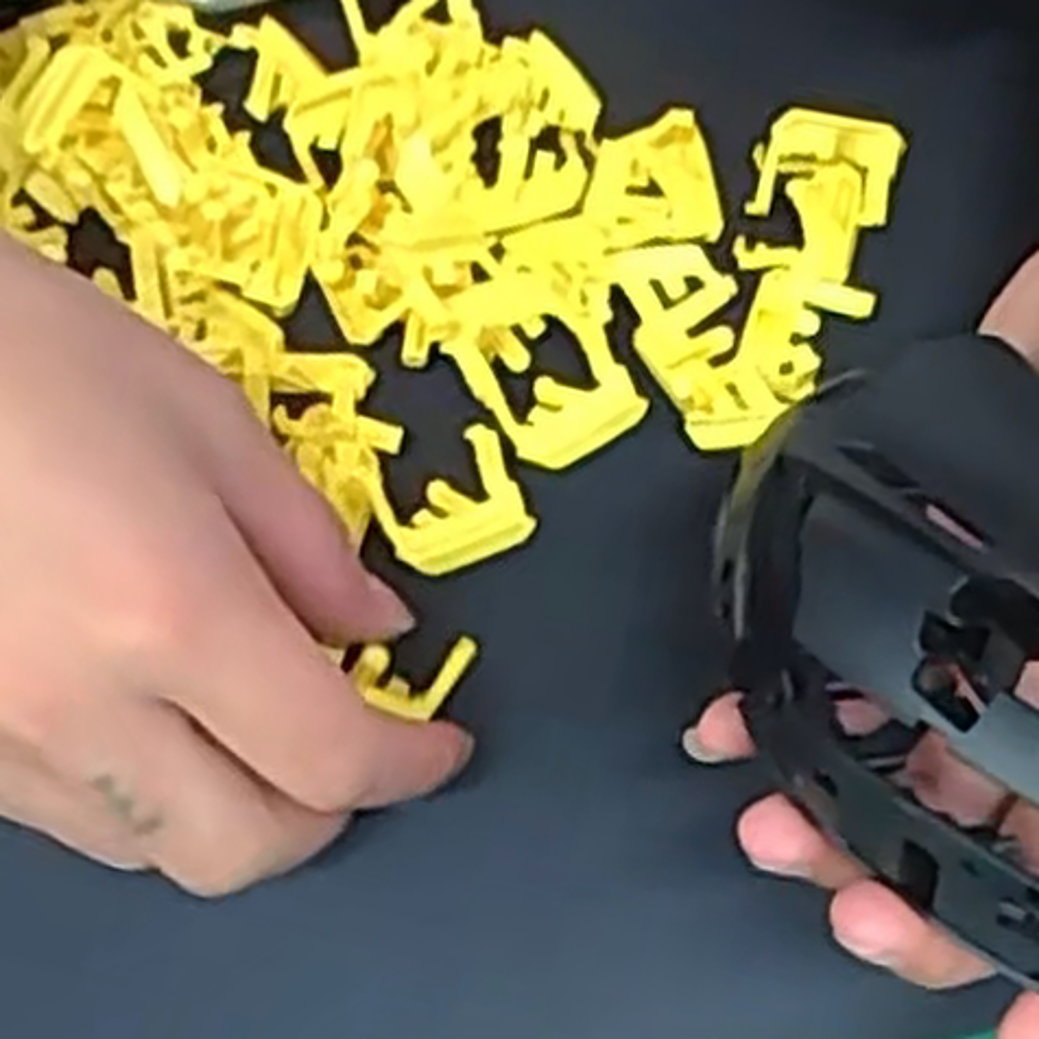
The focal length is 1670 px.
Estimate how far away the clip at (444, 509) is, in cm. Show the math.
Edges: (384, 537), (516, 480)
Physical size: about 2.9 cm
Size in the image = sqrt((516 - 384)^2 + (537 - 480)^2) = 144 px
Depth = focal length * physical size / size in the image = 1670 * 2.9 / 144 = 33.6 cm
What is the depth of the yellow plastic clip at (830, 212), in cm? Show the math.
Edges: (842, 113), (805, 303)
Physical size: about 4.2 cm
Size in the image = sqrt((842 - 805)^2 + (303 - 113)^2) = 194 px
Depth = focal length * physical size / size in the image = 1670 * 4.2 / 194 = 36.2 cm
